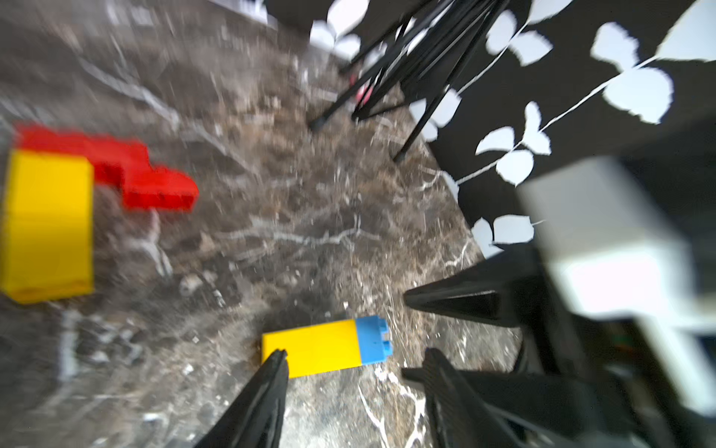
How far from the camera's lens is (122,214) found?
0.196 metres

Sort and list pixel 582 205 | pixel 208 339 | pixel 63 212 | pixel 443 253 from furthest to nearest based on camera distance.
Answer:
pixel 443 253 → pixel 208 339 → pixel 63 212 → pixel 582 205

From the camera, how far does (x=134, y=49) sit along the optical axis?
256 mm

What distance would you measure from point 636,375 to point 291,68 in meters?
0.484

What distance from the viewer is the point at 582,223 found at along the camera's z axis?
0.061 metres

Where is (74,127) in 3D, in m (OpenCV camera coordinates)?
(-0.220, -0.067, 0.199)

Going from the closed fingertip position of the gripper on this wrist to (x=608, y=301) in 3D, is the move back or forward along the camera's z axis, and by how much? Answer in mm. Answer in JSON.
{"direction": "back", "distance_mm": 32}

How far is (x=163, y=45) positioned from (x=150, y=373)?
310 millimetres

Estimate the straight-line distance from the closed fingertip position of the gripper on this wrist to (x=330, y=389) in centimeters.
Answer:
18.7

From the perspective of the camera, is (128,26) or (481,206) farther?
(481,206)

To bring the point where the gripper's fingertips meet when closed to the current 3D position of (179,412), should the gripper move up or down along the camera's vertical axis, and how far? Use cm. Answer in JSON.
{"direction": "down", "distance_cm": 7.6}

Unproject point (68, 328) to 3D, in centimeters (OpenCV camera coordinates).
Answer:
(-17.7, 6.5, 15.6)

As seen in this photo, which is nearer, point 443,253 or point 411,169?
point 443,253

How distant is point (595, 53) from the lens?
0.511m

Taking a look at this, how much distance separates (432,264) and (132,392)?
1.363 feet

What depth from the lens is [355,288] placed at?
31.9 cm

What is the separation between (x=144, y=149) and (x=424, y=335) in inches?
15.11

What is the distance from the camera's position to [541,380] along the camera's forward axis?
101 mm

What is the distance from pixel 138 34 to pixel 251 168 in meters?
0.173

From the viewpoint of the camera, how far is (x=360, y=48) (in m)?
0.597

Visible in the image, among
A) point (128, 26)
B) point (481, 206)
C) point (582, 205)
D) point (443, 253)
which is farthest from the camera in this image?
point (481, 206)

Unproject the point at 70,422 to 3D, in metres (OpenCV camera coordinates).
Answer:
(-0.161, 0.110, 0.143)

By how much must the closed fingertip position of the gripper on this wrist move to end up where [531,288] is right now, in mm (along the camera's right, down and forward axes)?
(98, -14, 42)

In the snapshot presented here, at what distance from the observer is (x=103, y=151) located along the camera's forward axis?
0.178 metres

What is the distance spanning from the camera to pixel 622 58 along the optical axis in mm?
488

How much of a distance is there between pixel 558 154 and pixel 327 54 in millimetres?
555

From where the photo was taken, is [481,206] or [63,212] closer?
[63,212]
